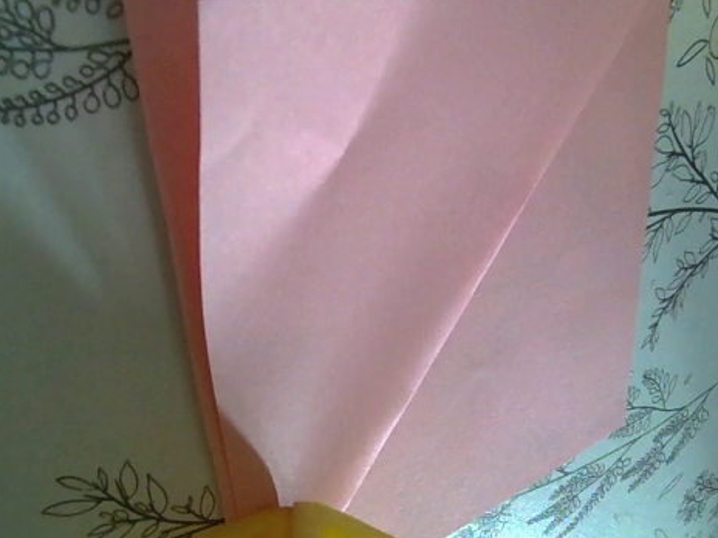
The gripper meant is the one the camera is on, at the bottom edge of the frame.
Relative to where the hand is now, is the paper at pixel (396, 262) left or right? right
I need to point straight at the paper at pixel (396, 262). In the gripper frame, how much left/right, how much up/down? 1.5cm to the right and 4.1cm up
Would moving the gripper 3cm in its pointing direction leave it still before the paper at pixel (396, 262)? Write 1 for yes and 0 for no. 0
